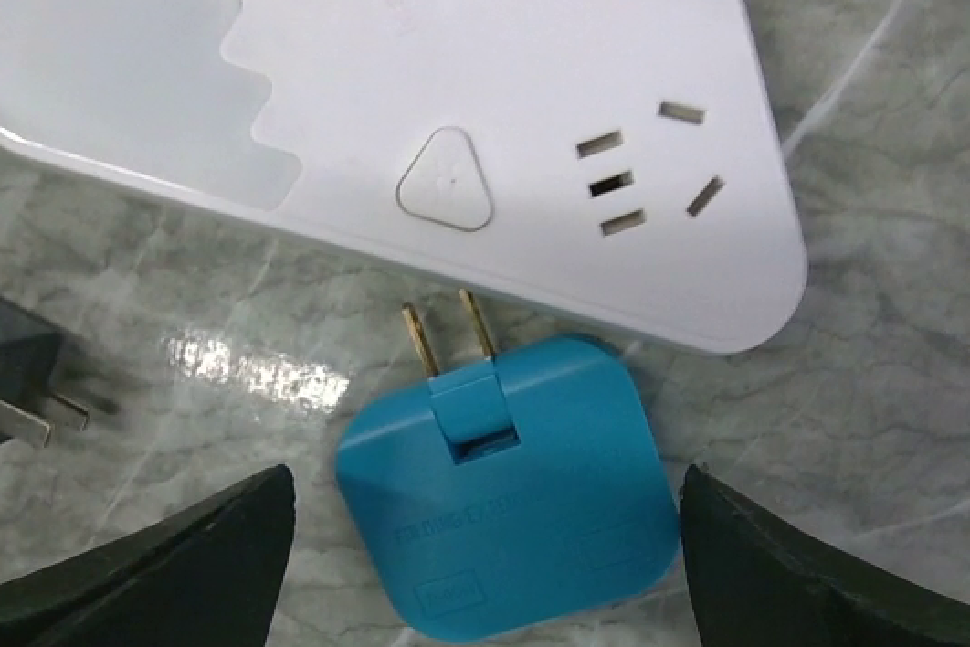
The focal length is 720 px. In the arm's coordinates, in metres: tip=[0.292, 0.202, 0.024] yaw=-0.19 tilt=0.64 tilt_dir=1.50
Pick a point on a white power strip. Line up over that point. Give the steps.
White power strip: pixel (537, 134)
Spot straight below the gripper: (482, 489)
Error right in the image ~ 0.013 m
Error up in the image ~ 0.067 m
Image right, in the arm's axes = (cos(yaw), sin(yaw)) = (cos(-0.19), sin(-0.19)) = (0.982, -0.189)
Image up, in the arm's axes = (-sin(yaw), cos(yaw)) = (0.189, 0.982)
Move = error right * image right + error up * image up = 0.013 * (0.982, -0.189) + 0.067 * (0.189, 0.982) = (0.025, 0.063) m
Target = tip + move = (0.292, 0.202) + (0.025, 0.063) = (0.317, 0.265) m
Distance to move = sqrt(0.025**2 + 0.063**2) = 0.068 m
Lined up before the move (within 0.02 m)? 0.068 >= 0.02, so no
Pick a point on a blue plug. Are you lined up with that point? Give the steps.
Blue plug: pixel (505, 487)
Spot straight below the gripper: (482, 489)
Error right in the image ~ 0.005 m
Error up in the image ~ 0.002 m
Image right, in the arm's axes = (cos(yaw), sin(yaw)) = (cos(-0.19), sin(-0.19)) = (0.982, -0.189)
Image up, in the arm's axes = (-sin(yaw), cos(yaw)) = (0.189, 0.982)
Move = error right * image right + error up * image up = 0.005 * (0.982, -0.189) + 0.002 * (0.189, 0.982) = (0.005, 0.001) m
Target = tip + move = (0.292, 0.202) + (0.005, 0.001) = (0.297, 0.203) m
Distance to move = sqrt(0.005**2 + 0.001**2) = 0.005 m
Lined up (within 0.02 m)? 0.005 < 0.02, so yes
